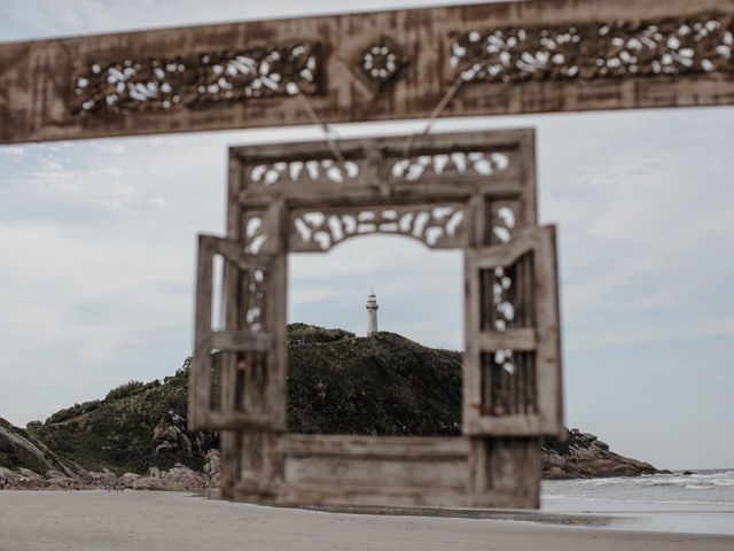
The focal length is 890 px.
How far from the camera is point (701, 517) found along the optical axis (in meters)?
21.9

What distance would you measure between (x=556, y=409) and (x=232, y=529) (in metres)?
11.6

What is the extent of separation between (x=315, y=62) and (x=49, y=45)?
1420 mm

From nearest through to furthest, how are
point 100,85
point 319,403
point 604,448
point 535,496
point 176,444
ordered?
point 535,496 → point 100,85 → point 176,444 → point 319,403 → point 604,448

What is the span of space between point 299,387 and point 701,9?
33.7 meters

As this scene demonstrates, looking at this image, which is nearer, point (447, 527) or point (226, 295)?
point (226, 295)

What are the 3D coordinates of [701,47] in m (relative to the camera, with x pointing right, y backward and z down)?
(1.43, -3.80, -0.97)

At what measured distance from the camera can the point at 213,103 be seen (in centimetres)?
411

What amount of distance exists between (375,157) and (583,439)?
51707mm

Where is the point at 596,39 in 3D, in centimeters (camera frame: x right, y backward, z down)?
(100, -384, -102)

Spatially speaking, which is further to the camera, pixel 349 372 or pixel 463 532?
pixel 349 372

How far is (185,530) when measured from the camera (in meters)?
13.6

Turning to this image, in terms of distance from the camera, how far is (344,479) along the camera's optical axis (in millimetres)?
3668

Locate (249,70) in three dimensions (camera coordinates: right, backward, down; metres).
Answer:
(-0.54, -4.08, -0.94)

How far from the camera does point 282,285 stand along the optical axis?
373 centimetres

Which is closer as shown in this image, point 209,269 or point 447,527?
point 209,269

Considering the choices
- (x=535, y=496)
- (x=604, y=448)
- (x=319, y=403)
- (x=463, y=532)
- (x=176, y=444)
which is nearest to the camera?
(x=535, y=496)

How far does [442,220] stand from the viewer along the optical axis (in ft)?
12.0

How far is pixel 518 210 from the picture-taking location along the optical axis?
3.62 m

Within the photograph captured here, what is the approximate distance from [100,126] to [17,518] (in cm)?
1075

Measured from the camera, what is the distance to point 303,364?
38.0 meters

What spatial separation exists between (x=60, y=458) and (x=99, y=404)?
9307 mm

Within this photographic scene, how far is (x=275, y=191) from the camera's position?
3826 mm
